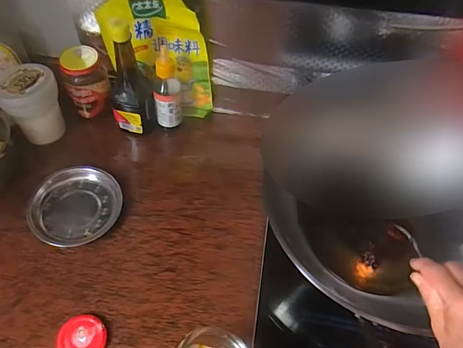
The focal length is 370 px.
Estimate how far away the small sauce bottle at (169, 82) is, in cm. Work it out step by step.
Opposite edges: (163, 46), (169, 128)
Physical span ~ 14.6 cm
Span in the image = sqrt((169 - 163)**2 + (128 - 46)**2) = 82 px
Distance from the camera = focal length * physical span / span in the image = 370 * 14.6 / 82 = 65.9 cm
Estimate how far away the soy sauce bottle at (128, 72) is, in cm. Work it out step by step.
Opposite edges: (125, 20), (131, 133)
Physical span ~ 19.2 cm
Span in the image = sqrt((131 - 125)**2 + (133 - 20)**2) = 113 px
Distance from the camera = focal length * physical span / span in the image = 370 * 19.2 / 113 = 62.9 cm
